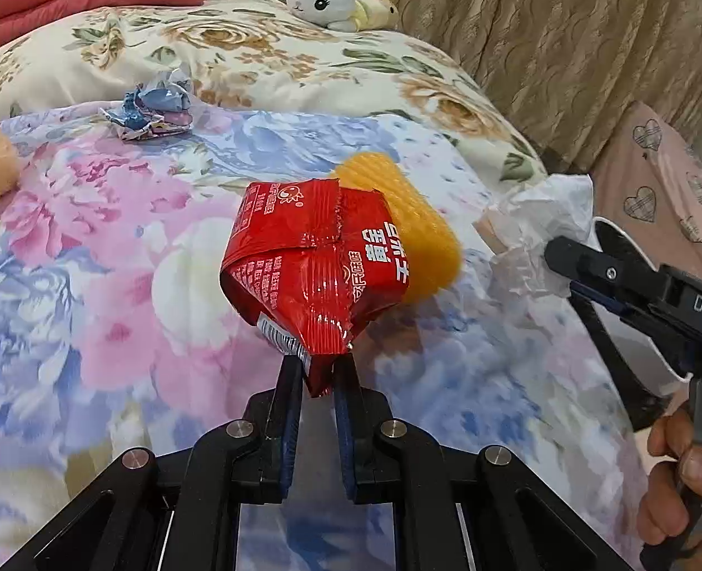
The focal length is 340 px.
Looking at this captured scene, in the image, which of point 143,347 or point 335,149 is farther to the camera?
point 335,149

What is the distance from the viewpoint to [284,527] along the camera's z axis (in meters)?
0.102

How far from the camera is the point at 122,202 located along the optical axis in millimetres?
172

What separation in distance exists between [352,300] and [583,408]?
0.193 m

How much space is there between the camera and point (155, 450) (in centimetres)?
10.3

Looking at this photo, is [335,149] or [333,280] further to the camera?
[335,149]

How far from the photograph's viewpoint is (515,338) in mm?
196

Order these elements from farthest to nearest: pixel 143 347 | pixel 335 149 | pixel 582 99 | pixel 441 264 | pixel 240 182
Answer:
pixel 582 99 > pixel 335 149 > pixel 240 182 > pixel 441 264 > pixel 143 347

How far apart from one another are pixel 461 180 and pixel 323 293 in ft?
0.860

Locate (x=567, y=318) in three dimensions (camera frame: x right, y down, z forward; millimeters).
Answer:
(166, 26, 223)

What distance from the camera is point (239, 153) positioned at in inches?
9.12

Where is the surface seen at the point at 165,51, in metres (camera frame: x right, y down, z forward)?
(-0.227, -0.300, 0.313)

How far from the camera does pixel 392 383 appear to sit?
0.152m

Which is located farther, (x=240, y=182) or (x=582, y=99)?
(x=582, y=99)

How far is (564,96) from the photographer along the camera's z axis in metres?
1.269

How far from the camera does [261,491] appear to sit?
0.199 ft

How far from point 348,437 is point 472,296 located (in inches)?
6.20

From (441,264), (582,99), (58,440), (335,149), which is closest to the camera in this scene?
(58,440)

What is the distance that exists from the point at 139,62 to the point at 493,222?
426 millimetres

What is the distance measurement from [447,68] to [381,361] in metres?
0.640

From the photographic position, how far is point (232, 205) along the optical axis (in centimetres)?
19.7

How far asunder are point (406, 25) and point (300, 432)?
5.050 ft

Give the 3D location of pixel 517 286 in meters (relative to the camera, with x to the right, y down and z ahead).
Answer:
(0.090, 0.001, 0.170)
